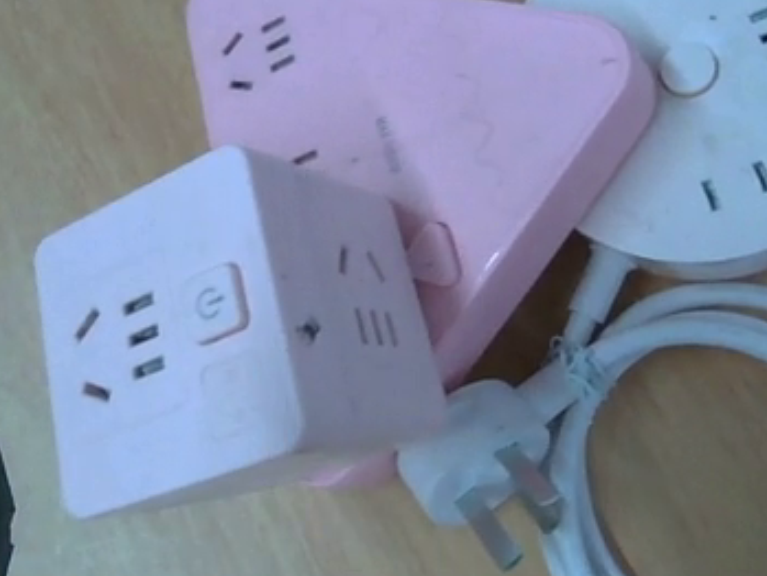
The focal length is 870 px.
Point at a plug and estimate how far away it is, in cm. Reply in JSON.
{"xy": [234, 335], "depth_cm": 15.4}
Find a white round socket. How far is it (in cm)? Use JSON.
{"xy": [761, 12], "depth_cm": 21.7}
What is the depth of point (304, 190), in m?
0.174
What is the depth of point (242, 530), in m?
0.236
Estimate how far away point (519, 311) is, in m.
0.251
